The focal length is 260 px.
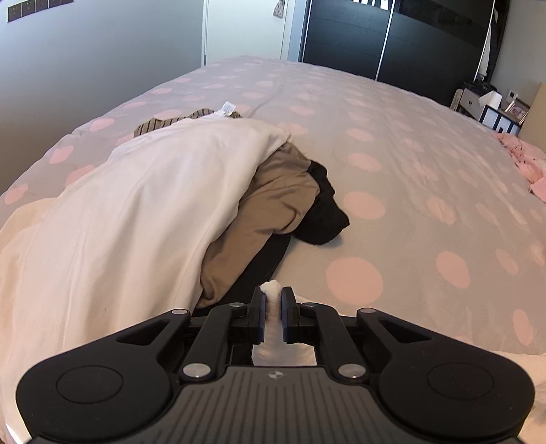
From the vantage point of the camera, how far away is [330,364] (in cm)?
6.1

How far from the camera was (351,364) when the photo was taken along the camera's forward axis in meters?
0.060

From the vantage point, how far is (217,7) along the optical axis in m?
1.822

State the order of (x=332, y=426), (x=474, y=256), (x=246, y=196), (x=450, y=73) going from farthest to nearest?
1. (x=450, y=73)
2. (x=474, y=256)
3. (x=246, y=196)
4. (x=332, y=426)

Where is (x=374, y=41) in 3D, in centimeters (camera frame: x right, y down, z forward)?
(84.8, -152.7, 174.9)

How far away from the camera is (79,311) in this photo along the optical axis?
14.8 cm

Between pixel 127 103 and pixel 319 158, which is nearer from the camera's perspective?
pixel 319 158

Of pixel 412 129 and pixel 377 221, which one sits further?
pixel 412 129

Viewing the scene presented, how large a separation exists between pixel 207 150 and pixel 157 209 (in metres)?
0.081

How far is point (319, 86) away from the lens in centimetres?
90.3

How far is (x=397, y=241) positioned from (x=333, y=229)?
0.113 meters

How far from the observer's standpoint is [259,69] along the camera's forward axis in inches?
40.90

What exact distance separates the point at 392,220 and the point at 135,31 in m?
1.949

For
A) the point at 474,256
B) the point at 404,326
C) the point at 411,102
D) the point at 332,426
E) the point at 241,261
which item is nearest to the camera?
the point at 332,426

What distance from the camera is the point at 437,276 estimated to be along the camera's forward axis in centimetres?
31.6

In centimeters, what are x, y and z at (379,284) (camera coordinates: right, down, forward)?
(12.9, 7.5, 29.8)

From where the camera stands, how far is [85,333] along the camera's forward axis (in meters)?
0.142

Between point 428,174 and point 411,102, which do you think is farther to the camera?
point 411,102

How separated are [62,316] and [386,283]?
0.335m

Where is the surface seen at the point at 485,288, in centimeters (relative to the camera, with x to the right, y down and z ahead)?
(32.9, 10.0, 30.5)

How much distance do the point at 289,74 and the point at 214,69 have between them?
1.080 ft

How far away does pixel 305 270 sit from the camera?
0.301 metres

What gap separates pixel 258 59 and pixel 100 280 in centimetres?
142.0
